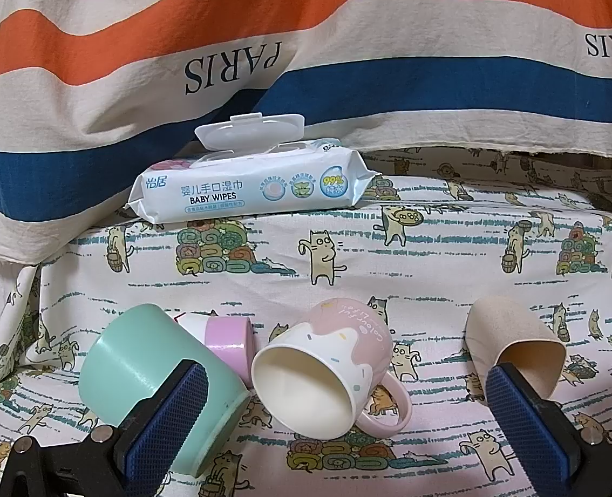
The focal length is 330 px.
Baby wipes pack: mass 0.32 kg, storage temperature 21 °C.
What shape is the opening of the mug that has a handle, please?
Round
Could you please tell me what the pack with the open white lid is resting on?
The cat-print cloth
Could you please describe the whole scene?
Several cups in green, pink and beige lie on a white cloth printed with cartoon cats, with a pack of baby wipes behind them. A striped cloth in orange, white and dark blue with the word PARIS covers the background. Two black gripper fingers with blue pads reach in from the bottom corners.
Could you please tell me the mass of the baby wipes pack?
0.32 kg
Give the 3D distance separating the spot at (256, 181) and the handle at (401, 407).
That's roughly 21.9 cm.
